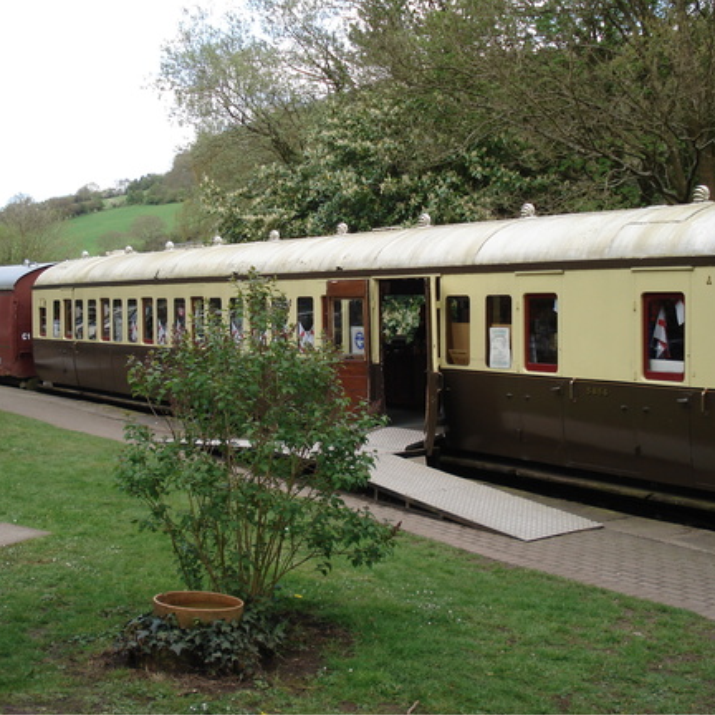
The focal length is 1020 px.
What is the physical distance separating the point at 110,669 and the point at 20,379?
22966 millimetres

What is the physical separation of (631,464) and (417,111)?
42.8 feet

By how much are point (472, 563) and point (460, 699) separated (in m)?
3.64

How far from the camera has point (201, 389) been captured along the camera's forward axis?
22.5 feet

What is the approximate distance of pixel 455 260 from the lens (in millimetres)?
14125

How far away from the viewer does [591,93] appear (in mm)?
18014

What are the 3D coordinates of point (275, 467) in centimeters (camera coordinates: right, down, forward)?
(-55, 74, 685)

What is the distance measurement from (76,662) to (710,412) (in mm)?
7060

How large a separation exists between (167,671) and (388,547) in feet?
5.95

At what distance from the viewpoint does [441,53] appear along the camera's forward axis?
19861 mm

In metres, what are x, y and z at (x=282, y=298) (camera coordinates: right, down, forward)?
(-0.59, -0.46, 7.92)

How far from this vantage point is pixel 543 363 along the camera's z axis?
41.9 feet

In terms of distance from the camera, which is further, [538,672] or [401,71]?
[401,71]

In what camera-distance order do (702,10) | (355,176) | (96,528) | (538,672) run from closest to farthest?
(538,672), (96,528), (702,10), (355,176)

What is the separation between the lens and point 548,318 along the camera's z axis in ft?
41.7

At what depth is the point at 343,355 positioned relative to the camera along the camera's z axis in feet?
51.0

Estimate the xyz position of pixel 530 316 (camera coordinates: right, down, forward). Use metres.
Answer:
(2.18, -0.51, 12.96)

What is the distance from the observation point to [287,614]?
734cm

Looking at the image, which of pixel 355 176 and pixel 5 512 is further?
pixel 355 176

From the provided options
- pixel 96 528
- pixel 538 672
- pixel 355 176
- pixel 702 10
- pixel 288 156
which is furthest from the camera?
pixel 288 156

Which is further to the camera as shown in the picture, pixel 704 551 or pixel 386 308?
pixel 386 308

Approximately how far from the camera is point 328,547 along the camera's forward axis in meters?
6.84

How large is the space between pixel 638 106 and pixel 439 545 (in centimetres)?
988
